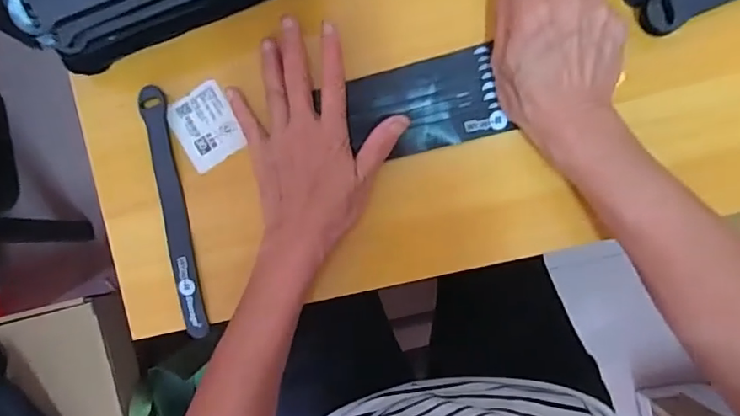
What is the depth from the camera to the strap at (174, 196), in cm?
43.7
